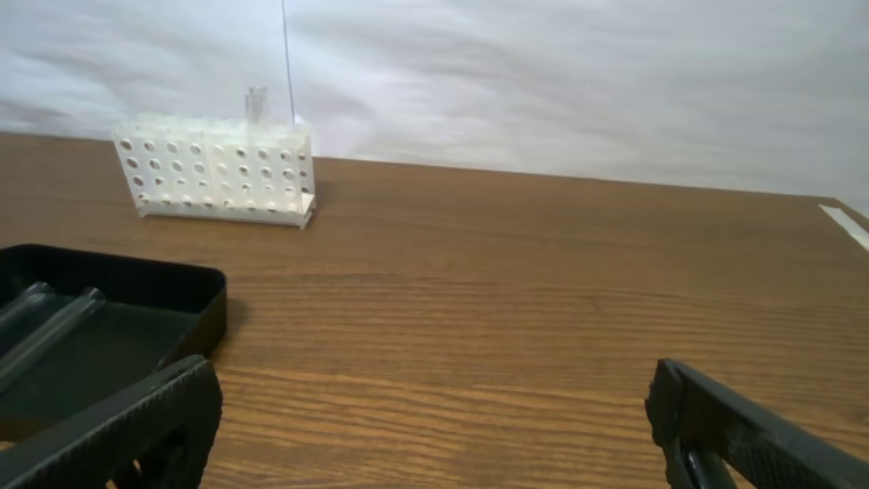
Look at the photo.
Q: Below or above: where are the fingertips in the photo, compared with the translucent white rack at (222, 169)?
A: below
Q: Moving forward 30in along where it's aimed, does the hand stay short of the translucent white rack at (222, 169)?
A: no
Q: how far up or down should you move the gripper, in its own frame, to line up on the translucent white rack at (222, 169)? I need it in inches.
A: down 2.6in
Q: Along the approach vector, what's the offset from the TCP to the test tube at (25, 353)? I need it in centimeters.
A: 15.0cm
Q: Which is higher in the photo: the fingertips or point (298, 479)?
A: the fingertips
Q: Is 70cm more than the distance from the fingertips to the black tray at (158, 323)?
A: yes
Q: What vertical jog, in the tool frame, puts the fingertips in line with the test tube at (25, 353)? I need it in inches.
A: down 5.1in
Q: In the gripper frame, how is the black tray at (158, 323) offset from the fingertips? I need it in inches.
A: left 8.4in, down 5.3in, forward 7.5in
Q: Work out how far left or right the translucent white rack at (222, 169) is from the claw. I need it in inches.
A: left 8.5in
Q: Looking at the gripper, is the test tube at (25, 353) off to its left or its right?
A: left
